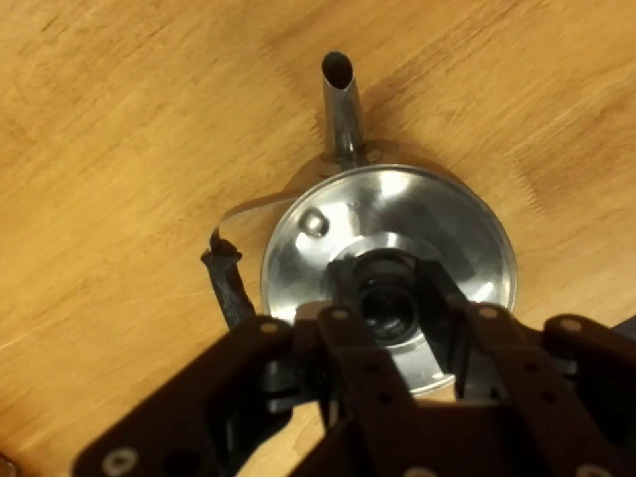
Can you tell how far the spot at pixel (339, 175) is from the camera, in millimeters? 175 mm
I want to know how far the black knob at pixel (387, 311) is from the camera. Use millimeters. 168 mm
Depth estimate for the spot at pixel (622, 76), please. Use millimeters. 263 mm
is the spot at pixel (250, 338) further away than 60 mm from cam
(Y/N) Y
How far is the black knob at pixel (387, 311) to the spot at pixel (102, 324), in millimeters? 216 mm
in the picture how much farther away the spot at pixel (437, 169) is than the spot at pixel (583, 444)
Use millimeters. 105 mm
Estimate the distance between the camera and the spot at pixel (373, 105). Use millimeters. 263 mm
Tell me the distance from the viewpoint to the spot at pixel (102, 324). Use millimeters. 308 mm
